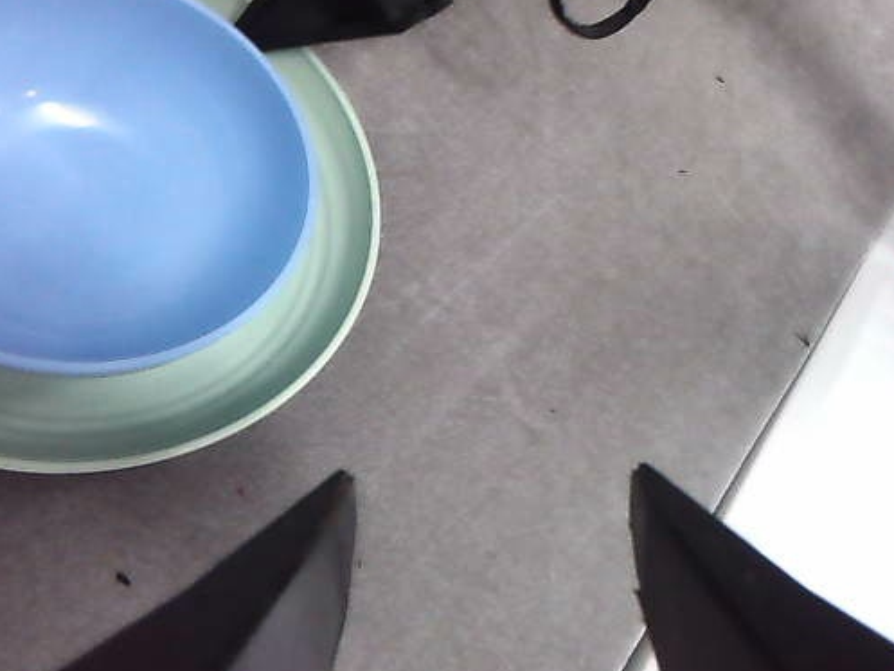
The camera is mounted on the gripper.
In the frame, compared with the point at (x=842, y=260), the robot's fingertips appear lower.
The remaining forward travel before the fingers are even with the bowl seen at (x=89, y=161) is 18 centimetres.
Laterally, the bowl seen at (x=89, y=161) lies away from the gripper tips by 14 centimetres left.
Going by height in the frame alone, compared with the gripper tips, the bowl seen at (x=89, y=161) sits higher.
